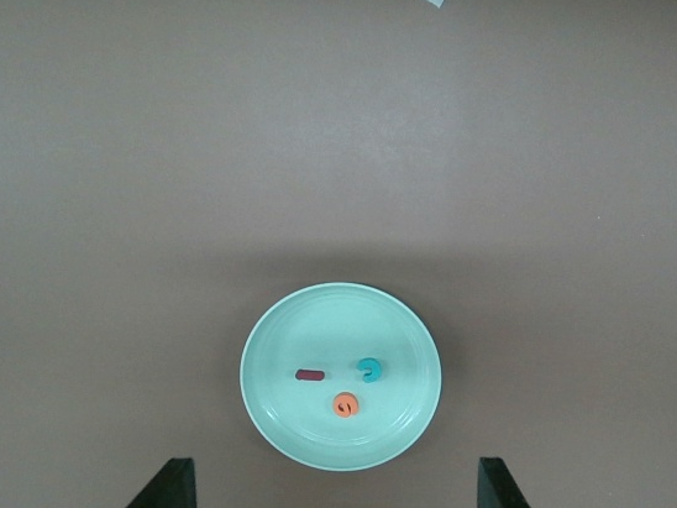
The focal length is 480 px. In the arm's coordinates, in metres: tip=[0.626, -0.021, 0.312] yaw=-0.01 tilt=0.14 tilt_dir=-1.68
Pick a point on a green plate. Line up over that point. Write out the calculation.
Green plate: at (321, 328)
Spot straight below the gripper: (362, 276)
Offset right in the image ≈ -0.041 m
Offset up in the image ≈ -0.050 m
Image right, in the arm's axes = (cos(yaw), sin(yaw)) = (cos(-0.01), sin(-0.01)) = (1.000, -0.010)
Image up, in the arm's axes = (-sin(yaw), cos(yaw)) = (0.010, 1.000)
Move = offset right · image right + offset up · image up = -0.041 · (1.000, -0.010) + (-0.050) · (0.010, 1.000) = (-0.042, -0.050) m
Target = tip + move = (0.626, -0.021) + (-0.042, -0.050) = (0.584, -0.071) m
Distance to move = √((-0.042)² + (-0.050)²) = 0.065 m
Lined up before the move (within 0.02 m)? 0.065 ≥ 0.02, so no
